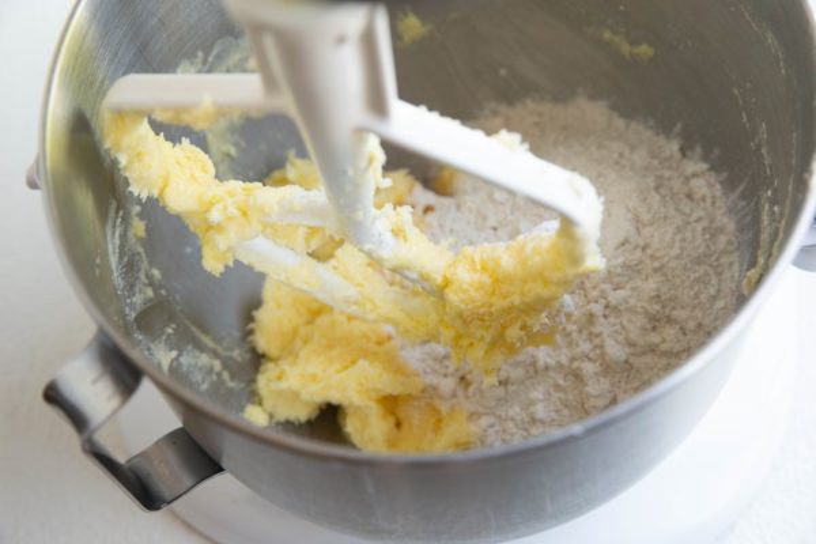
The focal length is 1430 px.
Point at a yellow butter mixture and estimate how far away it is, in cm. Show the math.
Position in the image: (361, 293)
Endpoints: (108, 146), (544, 342)
Span in the image = sqrt((544 - 108)**2 + (342 - 146)**2) = 478 px
Physical span ~ 15.4 cm
Depth = focal length * physical span / span in the image = 1430 * 15.4 / 478 = 46.1 cm
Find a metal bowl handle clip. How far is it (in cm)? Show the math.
Position in the image: (99, 403)
Endpoints: (68, 363), (182, 494)
Span in the image = sqrt((182 - 68)**2 + (494 - 363)**2) = 174 px
Physical span ~ 4.6 cm
Depth = focal length * physical span / span in the image = 1430 * 4.6 / 174 = 37.8 cm
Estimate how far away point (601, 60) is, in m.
0.51
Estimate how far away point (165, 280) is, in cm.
47.3
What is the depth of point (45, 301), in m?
0.52
